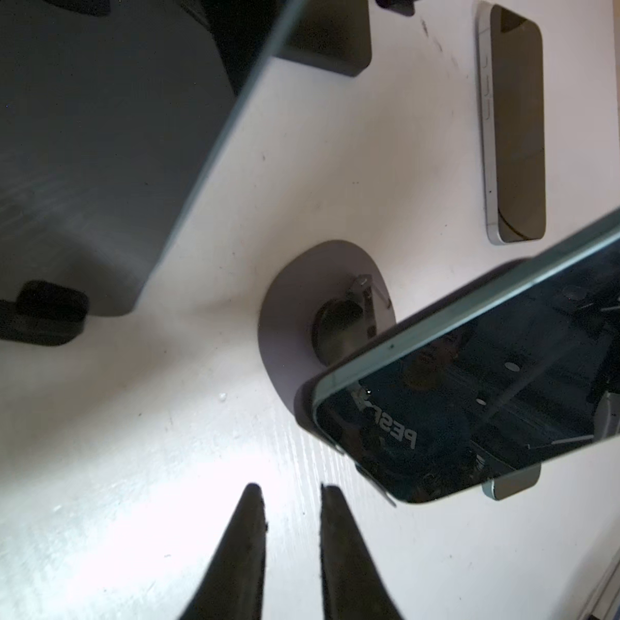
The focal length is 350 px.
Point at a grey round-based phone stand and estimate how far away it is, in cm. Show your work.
Location: (325, 304)
Edges: (275, 389), (366, 253)
Span in the image = √((366 - 275)² + (389 - 253)²) = 164 px
Real span ≈ 8.0 cm
Distance = focal length × real span / span in the image = 350 × 8.0 / 164 = 17.1 cm
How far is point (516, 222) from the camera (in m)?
0.250
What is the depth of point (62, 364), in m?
0.114
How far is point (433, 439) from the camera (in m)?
0.111
